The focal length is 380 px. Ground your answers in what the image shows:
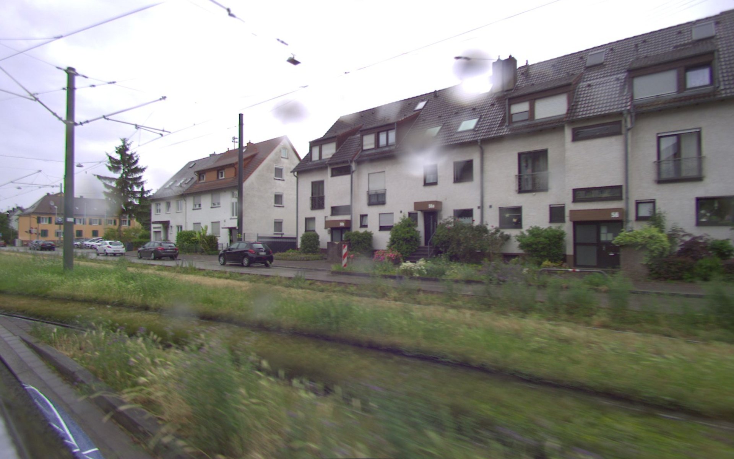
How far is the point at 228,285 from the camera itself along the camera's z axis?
38.9 ft

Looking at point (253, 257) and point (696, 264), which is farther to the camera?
point (253, 257)

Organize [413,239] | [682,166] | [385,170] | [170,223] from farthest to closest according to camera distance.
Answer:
[170,223] > [385,170] > [413,239] > [682,166]

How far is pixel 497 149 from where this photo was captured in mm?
20578

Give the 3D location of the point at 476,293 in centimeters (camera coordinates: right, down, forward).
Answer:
(276, 151, 910)

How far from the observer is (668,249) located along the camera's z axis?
1390 centimetres

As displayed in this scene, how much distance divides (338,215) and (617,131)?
16968 mm

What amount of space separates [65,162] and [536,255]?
19238 millimetres

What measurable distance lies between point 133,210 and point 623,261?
55228 mm

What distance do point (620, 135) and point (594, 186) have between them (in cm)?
231

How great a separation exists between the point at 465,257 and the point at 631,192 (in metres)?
7.67

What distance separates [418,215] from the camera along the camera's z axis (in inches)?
932

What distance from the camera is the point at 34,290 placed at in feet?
32.6

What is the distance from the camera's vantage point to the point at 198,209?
4118 centimetres

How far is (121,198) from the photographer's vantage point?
52609 mm

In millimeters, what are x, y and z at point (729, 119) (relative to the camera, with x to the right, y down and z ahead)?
(14310, -4119, 14804)

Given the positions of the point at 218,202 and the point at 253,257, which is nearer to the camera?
the point at 253,257

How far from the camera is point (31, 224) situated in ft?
261

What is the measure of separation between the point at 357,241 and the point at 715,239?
1710cm

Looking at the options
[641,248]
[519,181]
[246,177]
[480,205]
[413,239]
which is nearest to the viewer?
[641,248]

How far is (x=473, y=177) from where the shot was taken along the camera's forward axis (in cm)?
2144

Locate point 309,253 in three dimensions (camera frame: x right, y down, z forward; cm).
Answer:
(-379, 179, 2764)

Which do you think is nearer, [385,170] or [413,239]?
[413,239]
